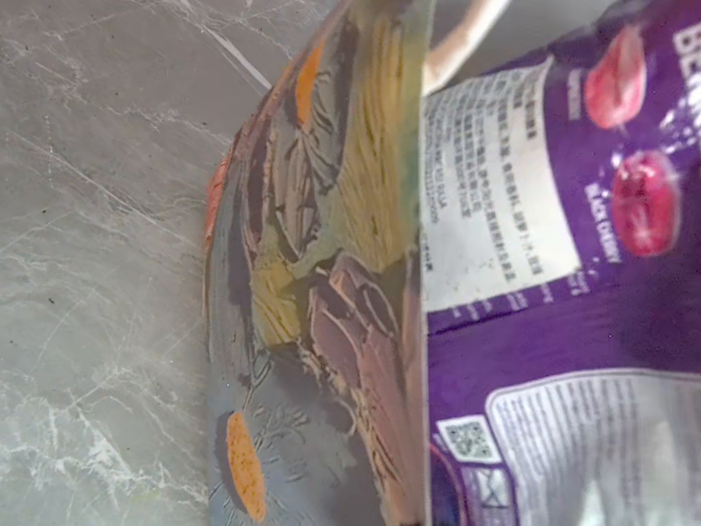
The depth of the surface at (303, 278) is 13.9 centimetres.
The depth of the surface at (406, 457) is 9.6 centimetres.
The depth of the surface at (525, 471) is 10.8 centimetres.
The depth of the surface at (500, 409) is 10.9 centimetres.
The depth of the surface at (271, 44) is 37.9 centimetres.
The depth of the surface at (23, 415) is 30.3 centimetres.
